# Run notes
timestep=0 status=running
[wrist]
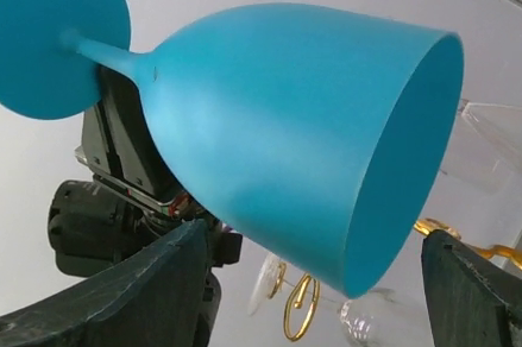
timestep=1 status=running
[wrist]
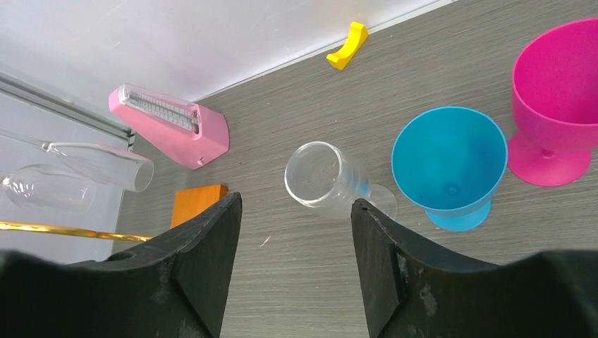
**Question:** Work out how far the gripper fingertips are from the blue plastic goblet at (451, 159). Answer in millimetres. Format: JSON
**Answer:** {"value_mm": 218}

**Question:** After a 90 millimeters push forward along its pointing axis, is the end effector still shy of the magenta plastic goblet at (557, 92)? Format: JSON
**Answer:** {"value": true}

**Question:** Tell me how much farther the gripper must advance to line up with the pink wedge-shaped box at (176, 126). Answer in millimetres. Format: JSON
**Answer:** {"value_mm": 309}

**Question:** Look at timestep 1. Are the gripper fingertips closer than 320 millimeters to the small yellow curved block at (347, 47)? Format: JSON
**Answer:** {"value": false}

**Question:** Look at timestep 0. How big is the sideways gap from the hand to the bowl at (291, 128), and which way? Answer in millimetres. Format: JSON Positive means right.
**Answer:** {"right_mm": -5}

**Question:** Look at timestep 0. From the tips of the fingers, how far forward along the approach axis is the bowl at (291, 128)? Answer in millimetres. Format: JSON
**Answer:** {"value_mm": 10}

